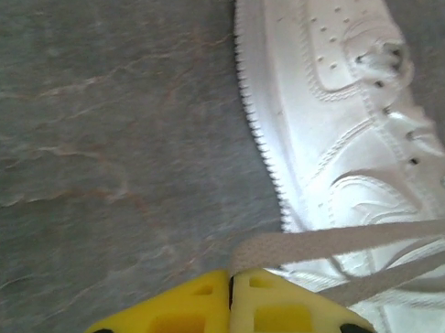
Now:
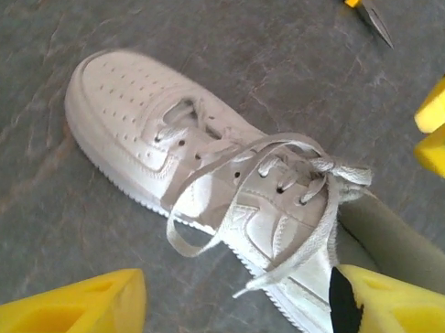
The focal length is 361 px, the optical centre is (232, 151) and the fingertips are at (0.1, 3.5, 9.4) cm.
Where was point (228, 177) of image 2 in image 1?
[402, 156]
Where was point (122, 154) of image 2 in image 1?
[300, 42]
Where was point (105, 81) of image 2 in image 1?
out of view
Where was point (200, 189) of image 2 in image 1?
[359, 145]
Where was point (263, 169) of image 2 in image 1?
out of view
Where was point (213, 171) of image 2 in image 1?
[392, 139]
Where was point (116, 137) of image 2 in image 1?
[311, 21]
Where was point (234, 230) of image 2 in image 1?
[359, 212]
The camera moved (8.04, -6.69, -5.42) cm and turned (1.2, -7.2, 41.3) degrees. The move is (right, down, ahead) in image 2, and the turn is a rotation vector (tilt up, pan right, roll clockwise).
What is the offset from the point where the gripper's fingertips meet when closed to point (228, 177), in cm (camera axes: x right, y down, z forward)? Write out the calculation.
In image 1: (402, 156)
Lens distortion: small
With the camera's turn undone = (402, 156) rotated by (-1.2, 7.2, -41.3) degrees = (417, 27)
Shift in x = 417 − 228 = 189 px
Pixels from centre = 417 − 232 = 185 px
Depth = (focal length × move right − pixels from centre × move ahead) ÷ shift = (361 × 8.04 − 185 × (-5.42)) ÷ 189 = (2902.44 − (-1002.7)) ÷ 189 = 3905.14 ÷ 189 = 20.7 cm
Right of the camera = (x − centre x) × depth ÷ focal length = (228 − 232) × 20.7 ÷ 361 = -0.2 cm
Down from the camera = (y − centre y) × depth ÷ focal length = (177 − 151) × 20.7 ÷ 361 = 1.5 cm
Offset = (right, down, depth) − fingertips = (-0.2, 1.5, 20.7) − (0.1, 3.5, 9.4) = (-0.3, -2.0, 11.3) cm
Between the fingers? no
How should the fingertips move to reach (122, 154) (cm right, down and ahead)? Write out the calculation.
In image 1: (300, 42)
Lens distortion: small
With the camera's turn undone = (300, 42) rotated by (-1.2, 7.2, -41.3) degrees = (255, 14)
Shift in y = 14 − 154 = -140 px
Pixels from centre = 14 − 151 = -137 px
Depth = (focal length × move down − pixels from centre × move ahead) ÷ shift = (361 × (-6.69) − (-137) × (-5.42)) ÷ (-140) = (-2415.09 − 742.54) ÷ (-140) = -3157.63 ÷ (-140) = 22.6 cm
Right of the camera = (x − centre x) × depth ÷ focal length = (122 − 232) × 22.6 ÷ 361 = -6.9 cm
Down from the camera = (y − centre y) × depth ÷ focal length = (154 − 151) × 22.6 ÷ 361 = 0.2 cm
Offset = (right, down, depth) − fingertips = (-6.9, 0.2, 22.6) − (0.1, 3.5, 9.4) = (-7.0, -3.3, 13.2) cm
Between the fingers? no
